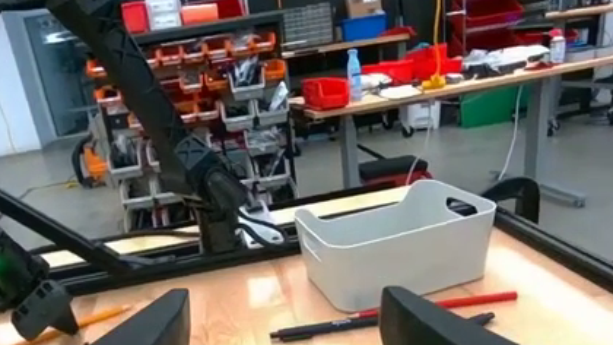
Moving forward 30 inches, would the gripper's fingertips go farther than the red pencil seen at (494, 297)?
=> Yes
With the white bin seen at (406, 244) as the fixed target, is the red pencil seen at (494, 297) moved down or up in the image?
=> Up
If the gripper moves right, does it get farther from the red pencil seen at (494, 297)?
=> No
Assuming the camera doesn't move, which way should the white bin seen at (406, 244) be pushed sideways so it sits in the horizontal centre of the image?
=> Left
